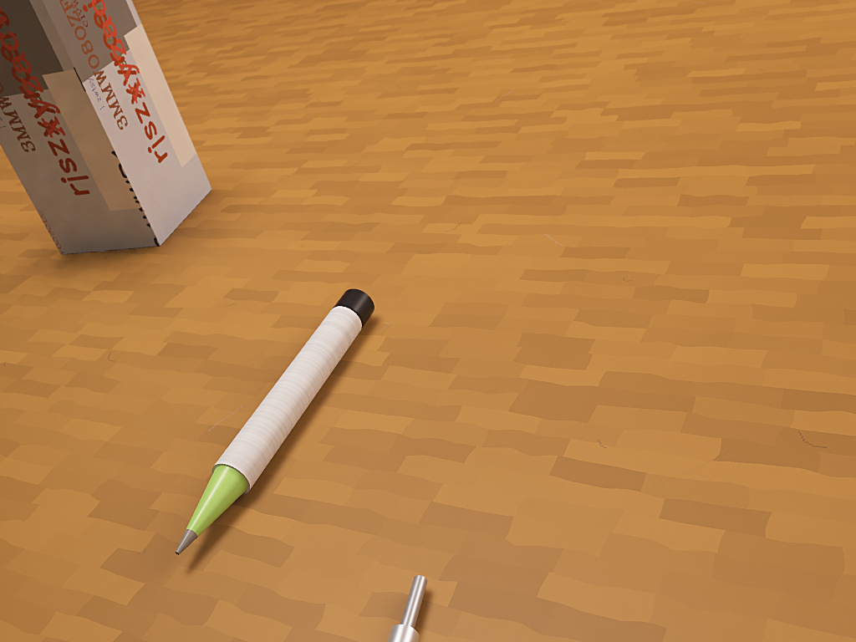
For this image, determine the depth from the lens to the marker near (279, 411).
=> 31.9 centimetres
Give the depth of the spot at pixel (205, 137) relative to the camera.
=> 61.9 centimetres
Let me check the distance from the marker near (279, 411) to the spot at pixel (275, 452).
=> 1.4 centimetres
